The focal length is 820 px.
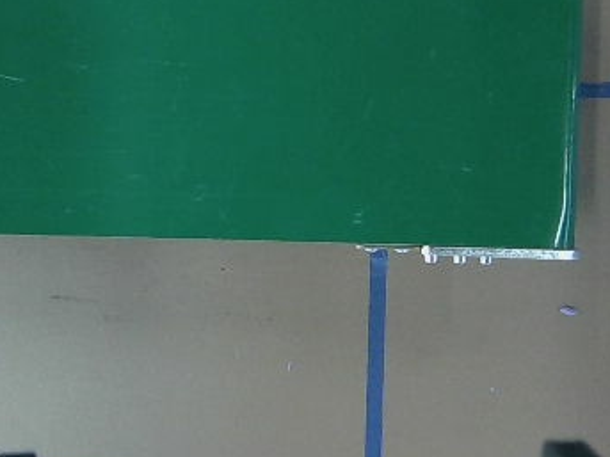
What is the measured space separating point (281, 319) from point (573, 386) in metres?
0.178

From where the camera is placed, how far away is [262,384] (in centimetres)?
50.1

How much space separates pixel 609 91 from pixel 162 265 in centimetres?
28.3

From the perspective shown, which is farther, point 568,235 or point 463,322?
point 463,322

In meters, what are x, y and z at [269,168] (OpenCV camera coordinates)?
(-0.018, -0.031, 0.423)

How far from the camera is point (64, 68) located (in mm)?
408

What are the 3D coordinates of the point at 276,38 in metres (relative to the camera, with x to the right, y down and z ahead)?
(-0.014, -0.097, 0.415)

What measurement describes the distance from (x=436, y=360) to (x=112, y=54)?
0.262 metres

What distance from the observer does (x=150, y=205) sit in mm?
420

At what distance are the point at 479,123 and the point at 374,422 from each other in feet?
0.634

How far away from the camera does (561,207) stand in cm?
43.6

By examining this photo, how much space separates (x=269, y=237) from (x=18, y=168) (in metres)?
0.135

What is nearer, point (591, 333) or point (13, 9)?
point (13, 9)

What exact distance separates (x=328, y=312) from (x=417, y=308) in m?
0.053

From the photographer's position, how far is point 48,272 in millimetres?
482

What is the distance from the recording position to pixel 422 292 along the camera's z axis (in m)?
0.503

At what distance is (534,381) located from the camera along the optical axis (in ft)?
1.688

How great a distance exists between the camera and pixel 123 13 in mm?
407

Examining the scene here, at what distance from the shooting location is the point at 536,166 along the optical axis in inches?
17.07

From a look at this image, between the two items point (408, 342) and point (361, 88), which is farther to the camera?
point (408, 342)

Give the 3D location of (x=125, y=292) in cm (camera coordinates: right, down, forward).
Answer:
(-10.7, 3.8, 48.7)
